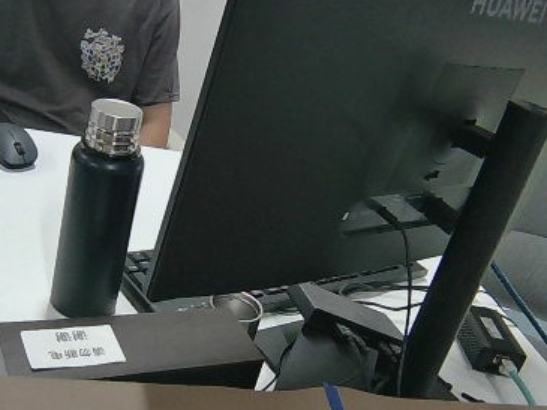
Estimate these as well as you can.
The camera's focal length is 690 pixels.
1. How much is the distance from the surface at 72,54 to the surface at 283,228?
875 millimeters
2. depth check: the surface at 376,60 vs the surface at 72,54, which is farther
the surface at 72,54
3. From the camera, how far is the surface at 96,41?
1309 millimeters
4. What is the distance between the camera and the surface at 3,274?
734 millimeters
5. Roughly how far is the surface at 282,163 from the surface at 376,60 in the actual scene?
102 millimeters
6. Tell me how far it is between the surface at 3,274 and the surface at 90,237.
146 millimeters
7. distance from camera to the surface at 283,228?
579 millimeters
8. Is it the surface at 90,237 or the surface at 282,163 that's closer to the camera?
the surface at 282,163
